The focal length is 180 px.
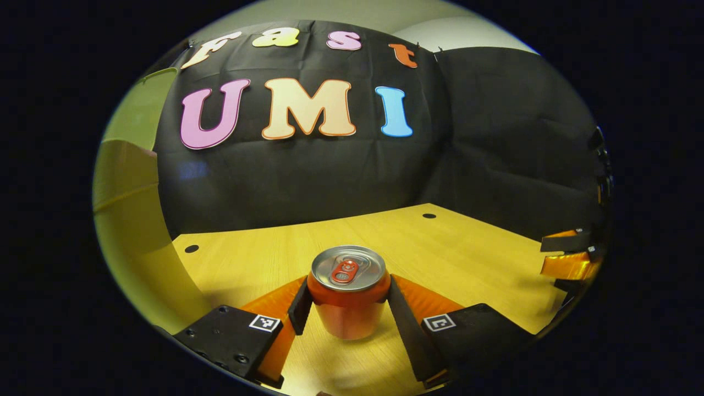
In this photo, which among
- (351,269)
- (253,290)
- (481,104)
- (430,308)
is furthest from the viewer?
(481,104)

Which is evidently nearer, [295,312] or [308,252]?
[295,312]

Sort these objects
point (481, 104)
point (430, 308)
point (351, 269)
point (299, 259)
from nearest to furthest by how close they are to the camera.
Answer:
1. point (430, 308)
2. point (351, 269)
3. point (299, 259)
4. point (481, 104)

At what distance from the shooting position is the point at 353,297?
0.304 feet

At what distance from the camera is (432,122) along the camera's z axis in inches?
26.76

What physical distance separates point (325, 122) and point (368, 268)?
58.8 centimetres

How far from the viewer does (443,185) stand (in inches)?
28.61

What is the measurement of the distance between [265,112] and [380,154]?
464mm

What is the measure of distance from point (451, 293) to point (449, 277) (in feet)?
0.17

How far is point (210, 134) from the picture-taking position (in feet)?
1.33

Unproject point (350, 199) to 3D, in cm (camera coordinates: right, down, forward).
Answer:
(-0.5, -0.3, 65.7)

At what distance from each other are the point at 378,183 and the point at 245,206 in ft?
1.66

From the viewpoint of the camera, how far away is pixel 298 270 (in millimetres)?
317

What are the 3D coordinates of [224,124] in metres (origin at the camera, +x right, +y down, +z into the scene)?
(-0.428, -0.290, 0.415)

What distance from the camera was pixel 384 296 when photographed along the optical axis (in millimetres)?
109

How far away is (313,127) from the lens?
547 millimetres

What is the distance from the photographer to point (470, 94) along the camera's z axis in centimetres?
51.4

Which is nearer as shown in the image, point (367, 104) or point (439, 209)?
point (367, 104)

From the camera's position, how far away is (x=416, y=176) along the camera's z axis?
2.412 feet

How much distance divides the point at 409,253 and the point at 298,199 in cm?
41.0

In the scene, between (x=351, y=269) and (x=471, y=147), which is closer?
(x=351, y=269)

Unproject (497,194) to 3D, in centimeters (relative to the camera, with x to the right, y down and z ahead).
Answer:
(64.3, -2.8, 57.1)

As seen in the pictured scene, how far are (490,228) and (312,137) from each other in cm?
73.2
